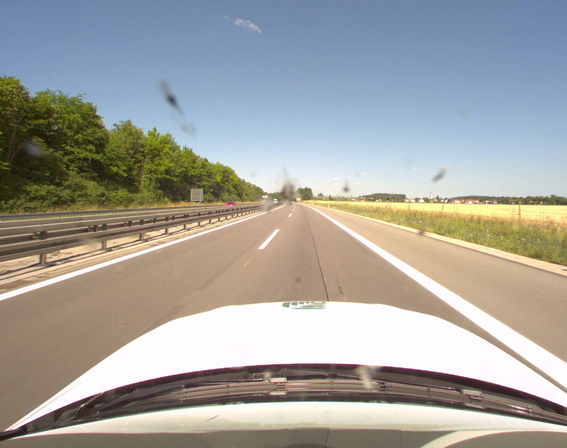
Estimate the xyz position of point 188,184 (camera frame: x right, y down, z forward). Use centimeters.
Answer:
(-2300, -971, 6765)

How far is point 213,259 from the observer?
739cm

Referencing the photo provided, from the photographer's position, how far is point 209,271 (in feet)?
19.8

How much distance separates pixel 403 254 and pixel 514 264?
234 cm

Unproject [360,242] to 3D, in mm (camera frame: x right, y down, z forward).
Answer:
(2775, 629, 9596)

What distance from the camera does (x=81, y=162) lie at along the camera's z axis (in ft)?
115

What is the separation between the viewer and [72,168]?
34.1 m

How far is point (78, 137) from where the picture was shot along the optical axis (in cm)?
3411

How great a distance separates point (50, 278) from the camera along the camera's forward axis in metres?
5.97

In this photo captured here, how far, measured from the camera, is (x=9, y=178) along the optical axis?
25593mm

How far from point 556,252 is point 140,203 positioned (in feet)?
150

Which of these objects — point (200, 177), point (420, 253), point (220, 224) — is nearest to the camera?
point (420, 253)

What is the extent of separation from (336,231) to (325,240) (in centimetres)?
265

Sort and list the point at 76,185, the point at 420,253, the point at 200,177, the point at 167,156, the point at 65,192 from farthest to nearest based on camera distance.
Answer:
1. the point at 200,177
2. the point at 167,156
3. the point at 76,185
4. the point at 65,192
5. the point at 420,253

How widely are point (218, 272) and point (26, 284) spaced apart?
3527 millimetres

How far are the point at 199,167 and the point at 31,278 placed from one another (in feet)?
219

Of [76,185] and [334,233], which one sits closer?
[334,233]

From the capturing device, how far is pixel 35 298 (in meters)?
4.76

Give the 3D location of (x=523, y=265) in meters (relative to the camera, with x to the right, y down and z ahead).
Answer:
(5.27, 0.90, 5.69)

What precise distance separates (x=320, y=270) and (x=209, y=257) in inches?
133

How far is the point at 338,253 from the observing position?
7613 millimetres

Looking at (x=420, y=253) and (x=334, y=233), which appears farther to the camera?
(x=334, y=233)

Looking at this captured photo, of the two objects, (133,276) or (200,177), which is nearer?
(133,276)
